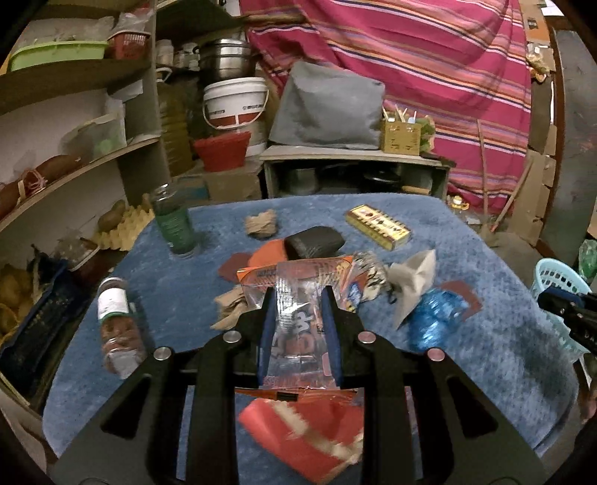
Figure out whether the grey paper wad at <414, 280> or the yellow box at <377, 226> is nearer the camera.
(1) the grey paper wad
(2) the yellow box
Answer: 1
What's the distance to the small bottle at <118, 328> from the camera position?
(1) 7.2 inches
(2) 14.3 inches
Answer: 1
Not the pixel distance, the real one: how far is the yellow box at <377, 226> from the small bottle at <118, 328>?
(1) 16.2 inches
(2) 7.9 inches
Answer: 1
I'm trying to tell which is farther from the camera, the crumpled blue bag at <433, 317> or the brown paper ball at <261, 224>.
(1) the crumpled blue bag
(2) the brown paper ball
Answer: 2
Which sits further from the lens, the surface at <170, 170> or the black pouch at <313, 243>?
(1) the surface at <170, 170>
(2) the black pouch at <313, 243>
Answer: 1
Is the surface at <125, 313> nearer the camera than the surface at <231, 206> is?
(1) No
(2) Yes
Answer: 2
